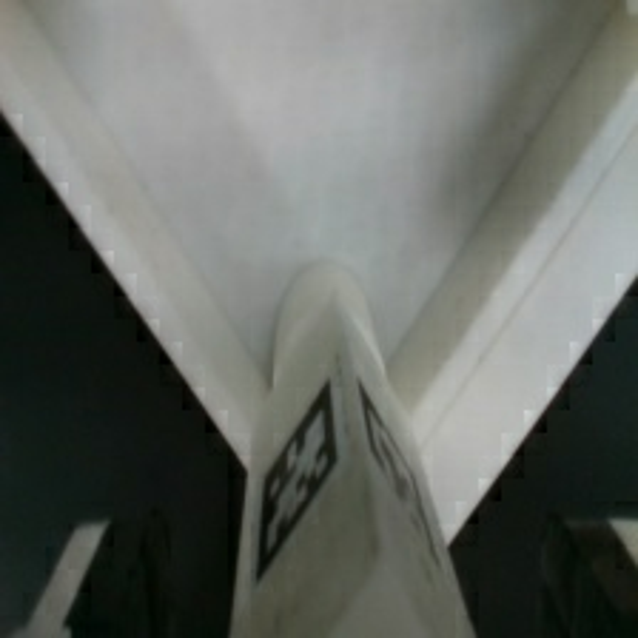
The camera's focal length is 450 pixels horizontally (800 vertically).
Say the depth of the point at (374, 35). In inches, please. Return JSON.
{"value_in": 5.4}
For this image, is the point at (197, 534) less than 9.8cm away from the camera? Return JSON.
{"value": false}
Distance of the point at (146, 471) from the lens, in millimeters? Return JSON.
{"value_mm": 160}
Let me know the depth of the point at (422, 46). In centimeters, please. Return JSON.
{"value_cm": 14.0}
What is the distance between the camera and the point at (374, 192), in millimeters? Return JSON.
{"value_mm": 147}
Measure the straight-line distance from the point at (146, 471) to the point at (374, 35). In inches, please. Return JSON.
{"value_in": 4.5}
